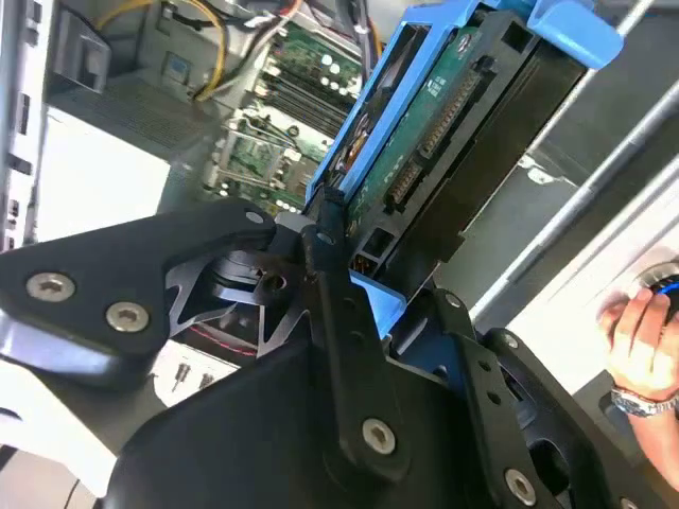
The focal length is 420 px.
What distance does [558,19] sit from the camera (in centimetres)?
9.6

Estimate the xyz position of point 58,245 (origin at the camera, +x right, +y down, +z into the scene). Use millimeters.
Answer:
(-50, -1, 75)

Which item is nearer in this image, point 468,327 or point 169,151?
point 468,327

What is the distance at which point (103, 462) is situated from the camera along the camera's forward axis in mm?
61

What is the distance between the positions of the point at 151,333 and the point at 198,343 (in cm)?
30.2

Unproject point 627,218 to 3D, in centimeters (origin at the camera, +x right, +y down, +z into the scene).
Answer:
(30.3, -3.4, 43.4)

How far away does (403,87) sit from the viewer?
0.472 feet

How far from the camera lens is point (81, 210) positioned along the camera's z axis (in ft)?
0.980

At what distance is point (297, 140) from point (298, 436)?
36.4 cm

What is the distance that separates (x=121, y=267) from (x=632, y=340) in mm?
570

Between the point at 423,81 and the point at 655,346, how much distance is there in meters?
0.493

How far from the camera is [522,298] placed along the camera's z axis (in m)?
0.487

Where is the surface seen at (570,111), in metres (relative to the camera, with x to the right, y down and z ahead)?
(0.215, -0.129, 0.386)

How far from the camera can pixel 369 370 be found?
78 mm

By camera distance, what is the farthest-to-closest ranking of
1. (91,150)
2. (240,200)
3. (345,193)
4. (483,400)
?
(91,150) > (345,193) > (240,200) > (483,400)

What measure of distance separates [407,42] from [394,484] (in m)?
0.167

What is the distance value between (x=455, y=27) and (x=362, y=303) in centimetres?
8.9

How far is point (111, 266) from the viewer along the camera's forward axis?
0.252 feet

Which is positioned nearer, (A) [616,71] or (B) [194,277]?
(B) [194,277]

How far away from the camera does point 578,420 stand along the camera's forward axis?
9.7 centimetres

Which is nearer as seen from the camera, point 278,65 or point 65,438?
point 65,438

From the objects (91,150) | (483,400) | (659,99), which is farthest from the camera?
(659,99)

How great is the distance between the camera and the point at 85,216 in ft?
0.988
